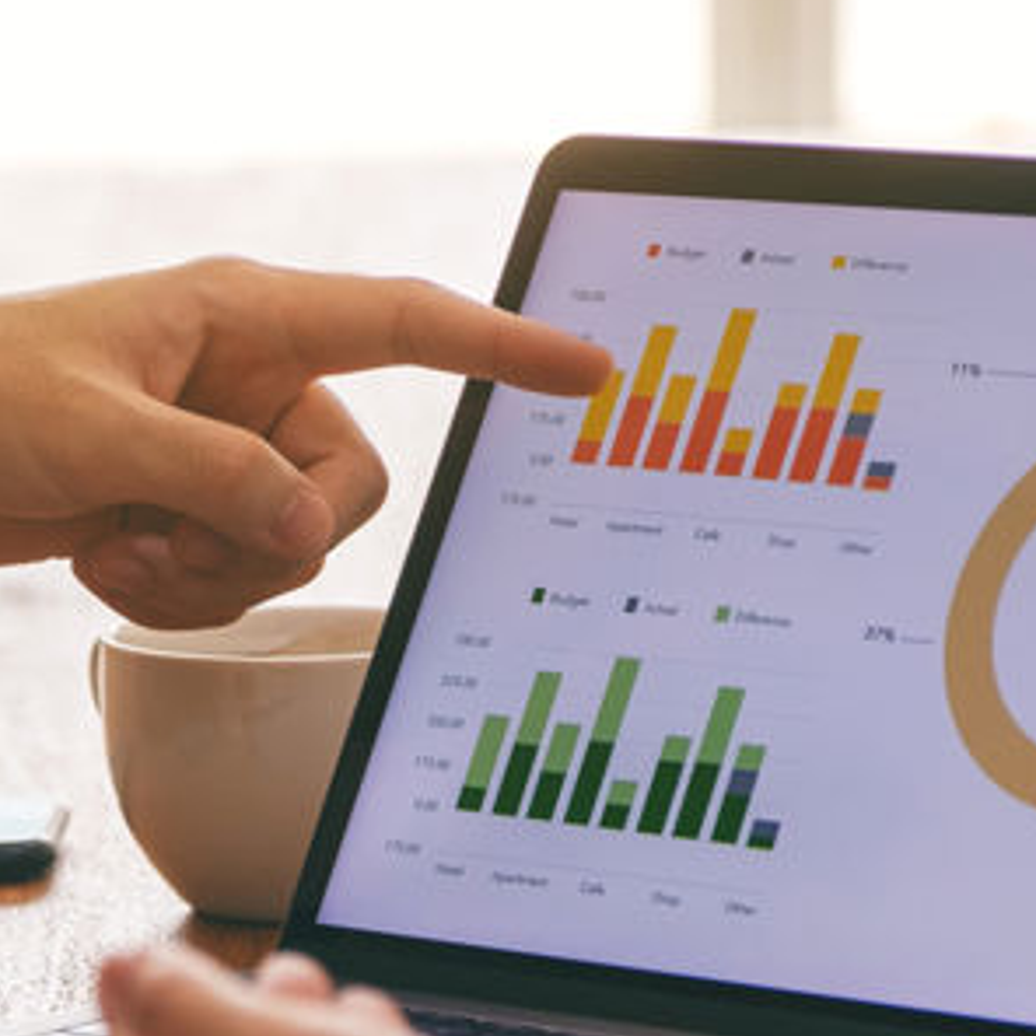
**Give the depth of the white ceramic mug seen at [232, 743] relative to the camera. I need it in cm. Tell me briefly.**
Estimated at 125.2 cm.

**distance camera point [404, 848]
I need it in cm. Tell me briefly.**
It's 118.0 cm away.

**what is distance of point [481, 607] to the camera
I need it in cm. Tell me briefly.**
I'd say 118.3 cm.

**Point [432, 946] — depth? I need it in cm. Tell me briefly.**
I'd estimate 116.7 cm.

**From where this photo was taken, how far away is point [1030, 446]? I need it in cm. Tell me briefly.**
It's about 110.9 cm away.

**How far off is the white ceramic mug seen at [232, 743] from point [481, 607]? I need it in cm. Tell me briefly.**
8.9 cm

